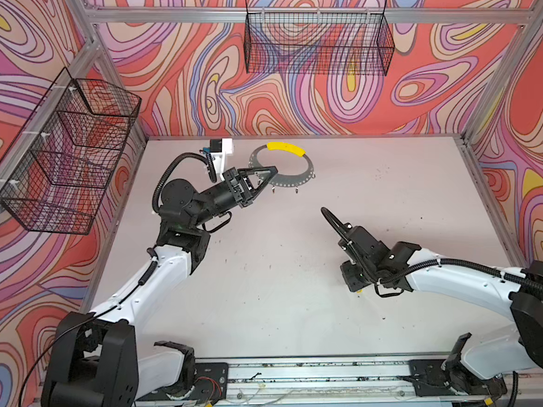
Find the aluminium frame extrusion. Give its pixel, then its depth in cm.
(89, 58), 89.8 cm
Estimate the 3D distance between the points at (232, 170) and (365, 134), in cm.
75.9
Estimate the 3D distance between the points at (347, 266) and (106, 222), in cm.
74.0
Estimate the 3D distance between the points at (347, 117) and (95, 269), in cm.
92.8
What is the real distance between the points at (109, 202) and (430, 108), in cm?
111.4
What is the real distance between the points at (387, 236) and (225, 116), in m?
0.681
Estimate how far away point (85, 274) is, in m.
0.930
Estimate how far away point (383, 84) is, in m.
1.134
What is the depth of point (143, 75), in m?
1.077
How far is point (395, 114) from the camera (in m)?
1.217
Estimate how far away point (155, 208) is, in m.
0.573
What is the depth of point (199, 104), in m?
1.181
